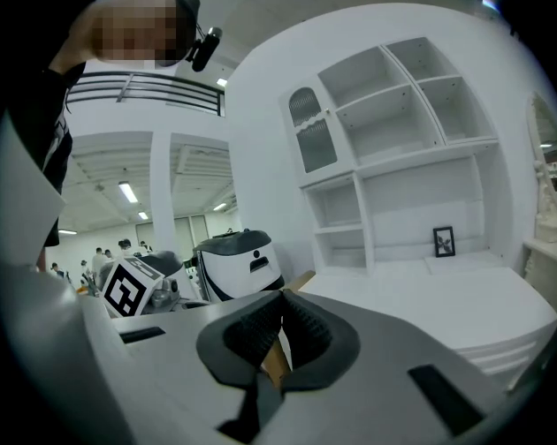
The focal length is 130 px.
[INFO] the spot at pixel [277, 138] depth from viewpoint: 117.1 cm
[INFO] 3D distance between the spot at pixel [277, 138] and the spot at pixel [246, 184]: 67.2 cm
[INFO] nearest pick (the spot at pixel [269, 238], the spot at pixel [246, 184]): the spot at pixel [269, 238]
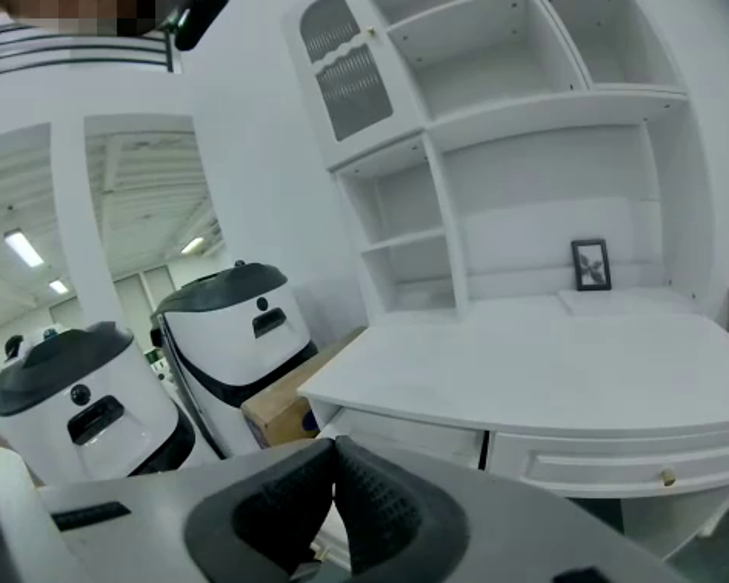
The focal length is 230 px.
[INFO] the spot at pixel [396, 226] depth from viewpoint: 92.2 cm
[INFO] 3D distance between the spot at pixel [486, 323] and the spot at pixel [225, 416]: 97.5 cm
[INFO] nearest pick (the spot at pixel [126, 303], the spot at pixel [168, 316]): the spot at pixel [168, 316]
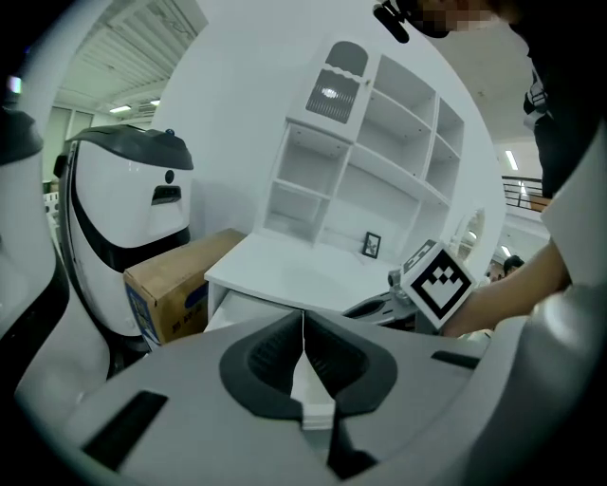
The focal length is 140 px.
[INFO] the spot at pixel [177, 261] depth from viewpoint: 38.9 cm
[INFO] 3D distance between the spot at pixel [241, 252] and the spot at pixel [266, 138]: 72.9 cm
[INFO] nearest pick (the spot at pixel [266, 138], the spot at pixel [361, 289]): the spot at pixel [361, 289]
